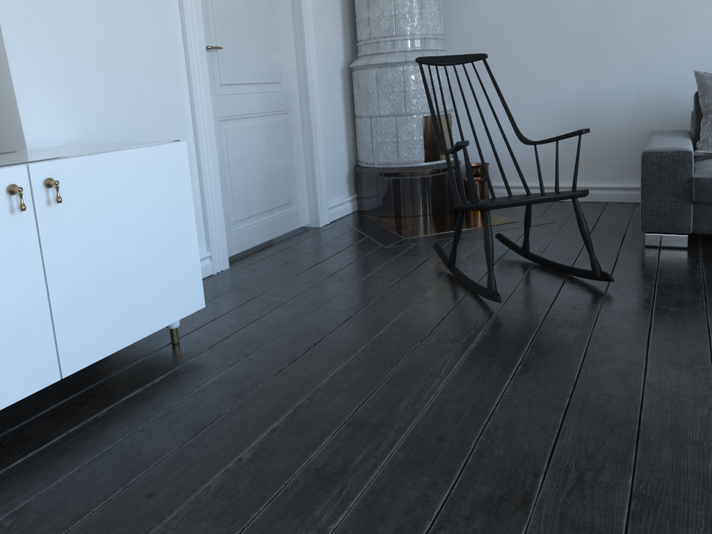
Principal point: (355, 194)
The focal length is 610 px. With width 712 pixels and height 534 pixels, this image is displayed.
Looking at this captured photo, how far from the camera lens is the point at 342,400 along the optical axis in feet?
5.72

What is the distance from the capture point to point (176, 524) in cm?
128

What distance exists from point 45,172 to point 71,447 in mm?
730

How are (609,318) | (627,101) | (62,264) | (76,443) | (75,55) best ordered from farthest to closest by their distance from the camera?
(627,101)
(75,55)
(609,318)
(62,264)
(76,443)

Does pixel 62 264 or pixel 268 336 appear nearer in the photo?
pixel 62 264

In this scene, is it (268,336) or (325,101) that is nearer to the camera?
(268,336)

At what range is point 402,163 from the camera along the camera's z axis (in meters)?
4.09

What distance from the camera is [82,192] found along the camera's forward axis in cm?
177

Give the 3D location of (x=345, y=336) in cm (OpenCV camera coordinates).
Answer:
(-4, 51, 220)

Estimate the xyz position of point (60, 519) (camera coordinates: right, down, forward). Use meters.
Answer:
(-0.64, 0.70, 1.32)

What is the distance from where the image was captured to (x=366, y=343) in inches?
83.4

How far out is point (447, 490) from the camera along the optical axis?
132cm

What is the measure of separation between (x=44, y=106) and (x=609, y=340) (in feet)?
7.09

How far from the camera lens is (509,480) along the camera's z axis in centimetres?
134

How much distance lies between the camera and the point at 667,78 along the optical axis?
12.7 feet

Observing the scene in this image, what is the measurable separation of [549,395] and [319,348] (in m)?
0.78

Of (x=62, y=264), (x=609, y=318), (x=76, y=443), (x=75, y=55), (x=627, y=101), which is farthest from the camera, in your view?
(x=627, y=101)

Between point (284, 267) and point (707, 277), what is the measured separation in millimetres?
1911

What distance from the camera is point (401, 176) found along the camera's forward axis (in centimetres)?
408

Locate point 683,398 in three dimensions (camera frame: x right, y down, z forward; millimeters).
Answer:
(869, 542, 1626)

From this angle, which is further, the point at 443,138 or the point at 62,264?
the point at 443,138

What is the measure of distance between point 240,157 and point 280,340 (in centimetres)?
143

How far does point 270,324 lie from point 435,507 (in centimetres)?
120
